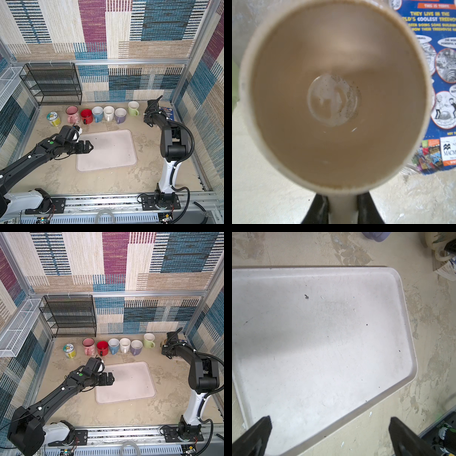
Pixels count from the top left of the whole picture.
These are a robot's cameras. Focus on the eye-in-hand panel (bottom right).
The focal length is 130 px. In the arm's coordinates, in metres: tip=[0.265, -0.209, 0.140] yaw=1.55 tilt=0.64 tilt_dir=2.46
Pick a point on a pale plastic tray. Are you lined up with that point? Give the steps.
Pale plastic tray: at (313, 348)
Spot straight below the gripper: (296, 375)
Error right in the image ≈ 0.028 m
Error up in the image ≈ 0.042 m
Image right, in the arm's axes = (cos(yaw), sin(yaw)) = (cos(1.55), sin(1.55)) = (0.021, 1.000)
Image up, in the arm's axes = (-sin(yaw), cos(yaw)) = (-1.000, 0.021)
Move = error right · image right + error up · image up = 0.028 · (0.021, 1.000) + 0.042 · (-1.000, 0.021) = (-0.041, 0.029) m
Target = tip + move = (0.265, -0.209) + (-0.041, 0.029) = (0.224, -0.180) m
Distance to move = √((-0.041)² + 0.029²) = 0.050 m
Lined up (within 0.02 m)? 0.050 ≥ 0.02, so no
